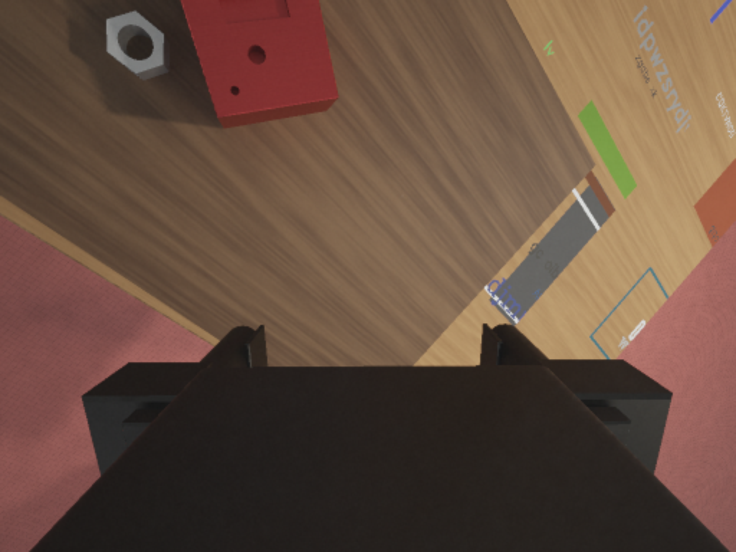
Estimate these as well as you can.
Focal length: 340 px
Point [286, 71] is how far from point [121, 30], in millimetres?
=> 88
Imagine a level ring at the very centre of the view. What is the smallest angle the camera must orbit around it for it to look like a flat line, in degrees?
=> 67
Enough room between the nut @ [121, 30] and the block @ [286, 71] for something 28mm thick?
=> no
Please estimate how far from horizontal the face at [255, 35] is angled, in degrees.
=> 0
